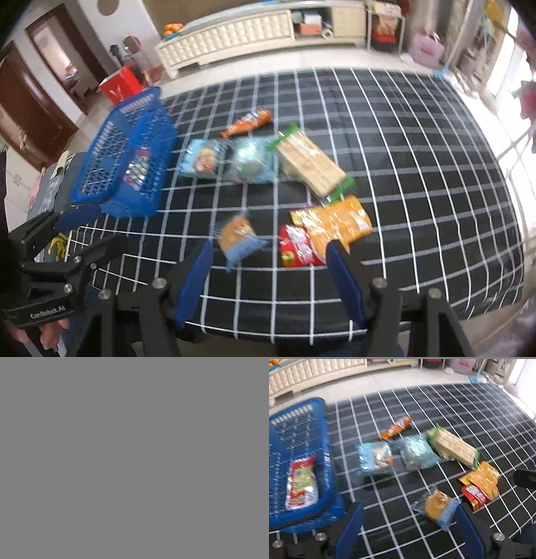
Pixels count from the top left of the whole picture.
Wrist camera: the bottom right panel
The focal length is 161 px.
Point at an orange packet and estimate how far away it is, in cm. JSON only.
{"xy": [395, 427], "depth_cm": 37.1}
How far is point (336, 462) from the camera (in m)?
0.333
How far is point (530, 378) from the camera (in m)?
1.187
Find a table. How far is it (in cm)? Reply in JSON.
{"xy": [497, 423], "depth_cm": 45.3}
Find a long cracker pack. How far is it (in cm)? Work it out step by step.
Location: (452, 446)
Edges: (426, 433), (478, 464)
Size in the image = √((478 - 426)² + (464 - 433)²) = 61 px
True size ≈ 14.4 cm
Distance = focal length · true size / size in the image = 161 · 14.4 / 61 = 38.0 cm
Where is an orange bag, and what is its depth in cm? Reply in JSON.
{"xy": [484, 477], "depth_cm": 32.3}
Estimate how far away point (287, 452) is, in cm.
32.5
